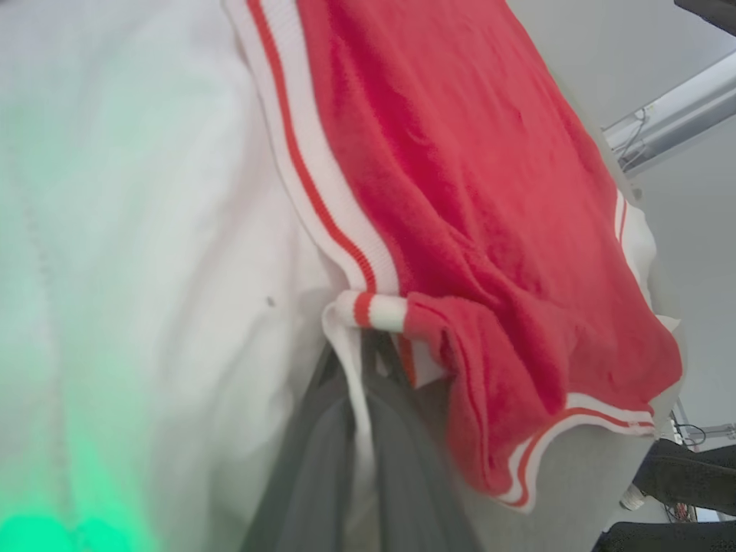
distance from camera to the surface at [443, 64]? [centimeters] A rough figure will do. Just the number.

16

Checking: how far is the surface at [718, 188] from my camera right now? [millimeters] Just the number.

917

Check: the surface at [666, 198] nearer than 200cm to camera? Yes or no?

Yes.

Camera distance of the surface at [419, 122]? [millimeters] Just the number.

126

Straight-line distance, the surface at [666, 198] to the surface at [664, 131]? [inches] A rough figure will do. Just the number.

8

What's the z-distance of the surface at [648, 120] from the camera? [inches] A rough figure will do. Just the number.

41

